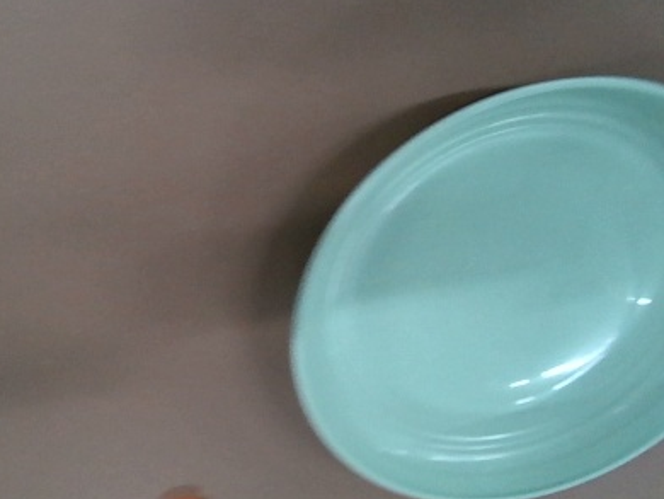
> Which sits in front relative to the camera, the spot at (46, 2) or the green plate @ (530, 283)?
The spot at (46, 2) is nearer.
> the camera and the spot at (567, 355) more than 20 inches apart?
no
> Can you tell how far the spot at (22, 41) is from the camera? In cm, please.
It's roughly 21.9 centimeters from the lens.
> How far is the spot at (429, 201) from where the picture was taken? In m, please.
It's about 0.265 meters away.
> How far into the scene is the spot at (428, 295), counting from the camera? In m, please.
Approximately 0.286 meters.
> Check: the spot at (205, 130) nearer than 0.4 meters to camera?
yes
